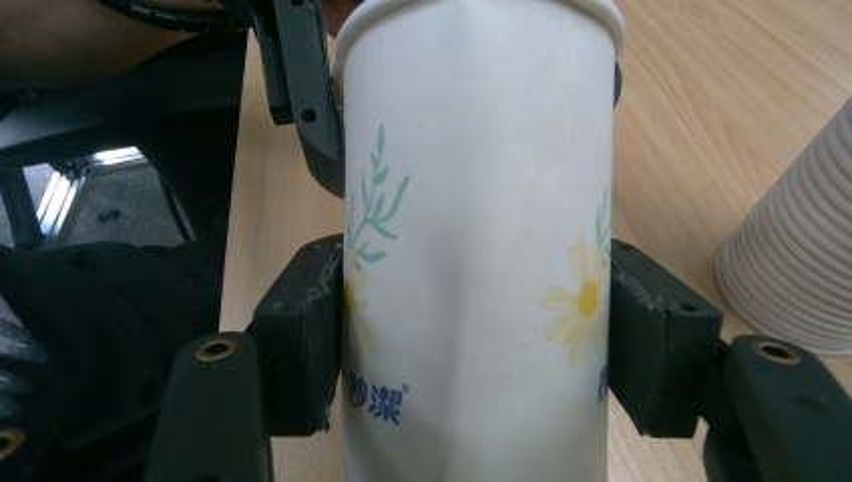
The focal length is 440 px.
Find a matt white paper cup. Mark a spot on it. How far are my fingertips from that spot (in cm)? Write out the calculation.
Where the fingertips would meet: at (459, 266), depth ≈ 11.2 cm
Matt white paper cup: at (475, 77), depth ≈ 7.1 cm
Ahead = object depth - fingertip depth = 7.1 - 11.2 = -4.1 cm
Right of the fingertips ≈ -0.1 cm
Down from the fingertips ≈ -3.3 cm
Straight-line distance = √(ahead² + right² + down²) = √((-4.1)² + (-0.1)² + (-3.3)²) = 5.3 cm
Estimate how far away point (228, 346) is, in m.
0.068
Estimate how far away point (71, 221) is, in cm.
108.1
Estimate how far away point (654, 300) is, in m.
0.075
